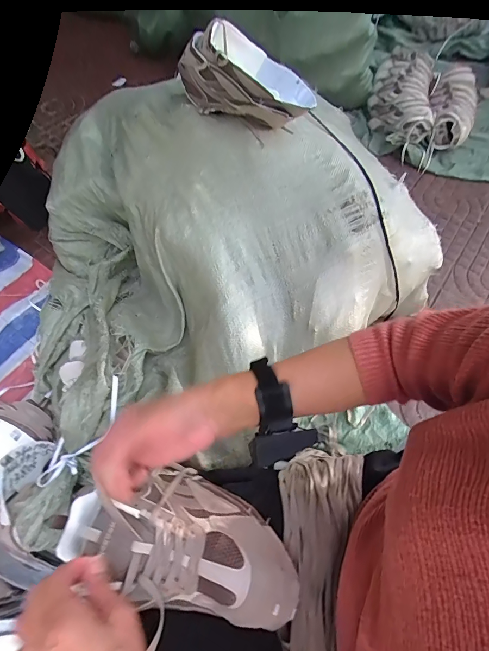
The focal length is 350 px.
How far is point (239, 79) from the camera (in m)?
0.59
